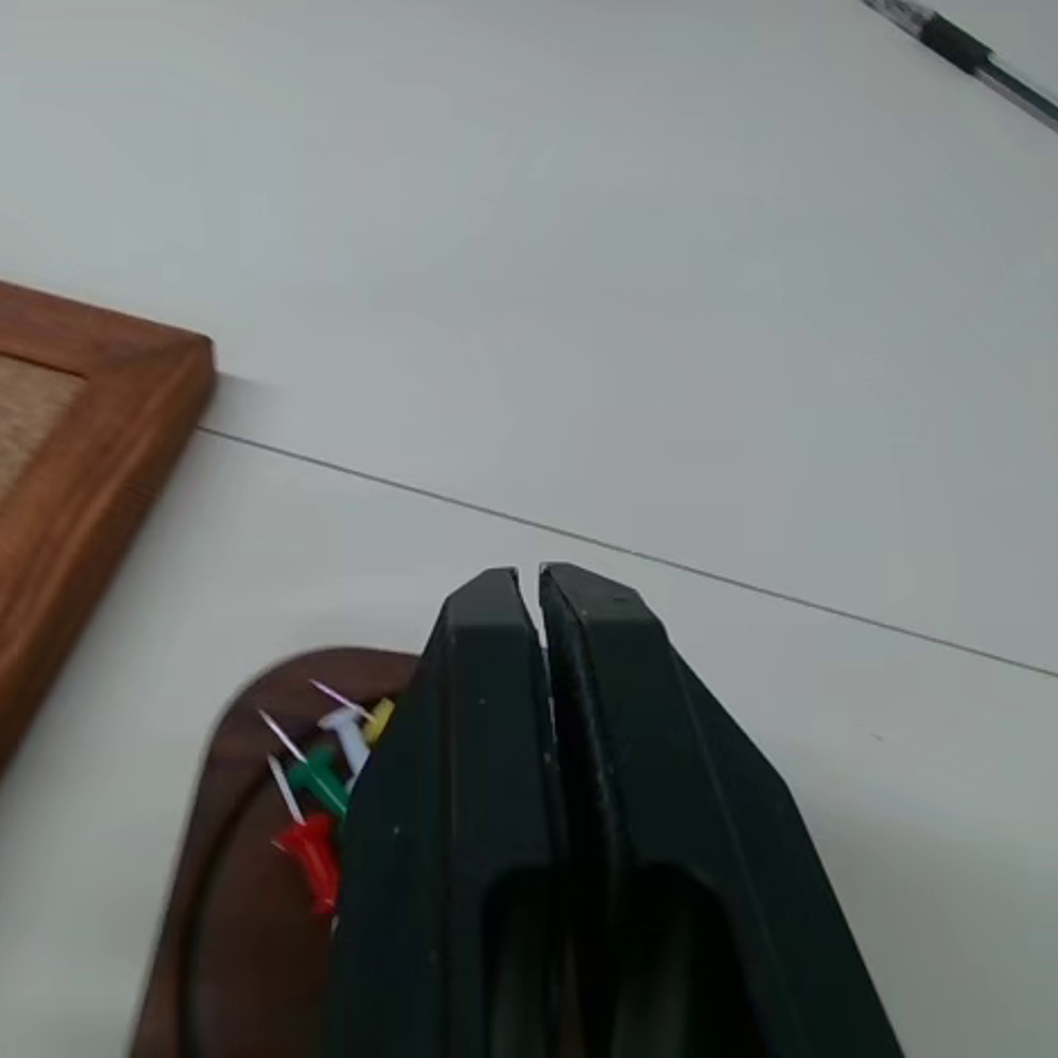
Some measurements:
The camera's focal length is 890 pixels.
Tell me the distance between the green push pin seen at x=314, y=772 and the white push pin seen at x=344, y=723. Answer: 0.009m
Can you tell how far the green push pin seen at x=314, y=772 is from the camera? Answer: 0.132m
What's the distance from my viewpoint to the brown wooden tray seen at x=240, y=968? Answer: 0.118m
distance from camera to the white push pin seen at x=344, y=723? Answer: 0.136m
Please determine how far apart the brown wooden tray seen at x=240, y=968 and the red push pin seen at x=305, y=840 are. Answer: 0.018m
